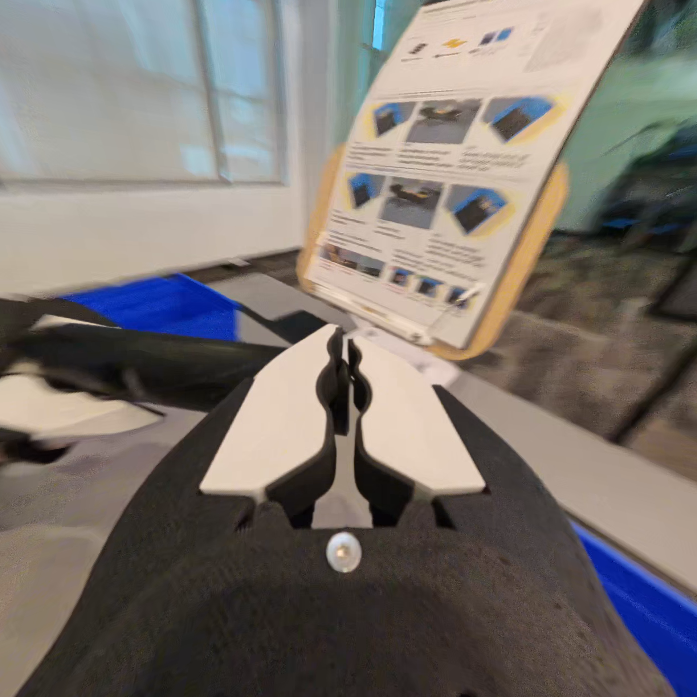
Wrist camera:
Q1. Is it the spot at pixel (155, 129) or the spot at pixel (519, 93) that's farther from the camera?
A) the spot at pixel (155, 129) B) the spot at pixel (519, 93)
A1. A

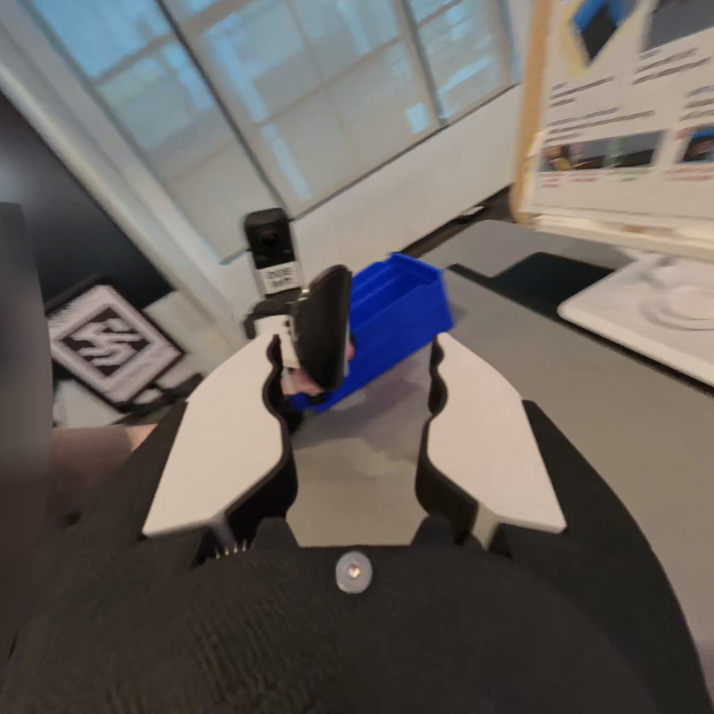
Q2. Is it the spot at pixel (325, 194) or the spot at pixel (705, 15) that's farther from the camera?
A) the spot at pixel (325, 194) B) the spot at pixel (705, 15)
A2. A

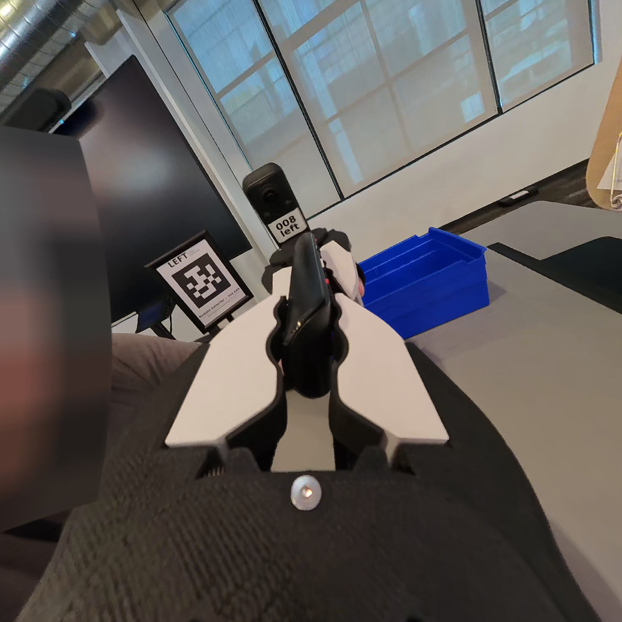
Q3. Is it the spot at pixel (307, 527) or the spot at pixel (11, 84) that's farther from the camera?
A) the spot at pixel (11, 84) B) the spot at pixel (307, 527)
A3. A

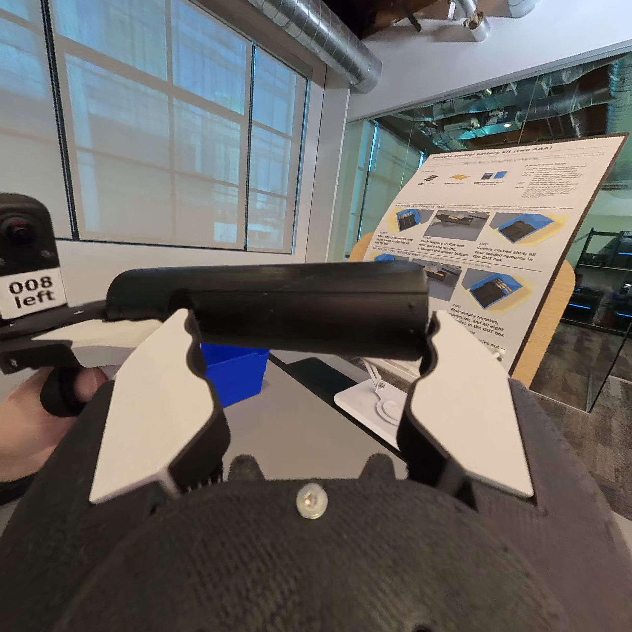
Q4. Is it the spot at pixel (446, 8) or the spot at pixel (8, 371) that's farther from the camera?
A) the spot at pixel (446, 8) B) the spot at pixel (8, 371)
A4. A

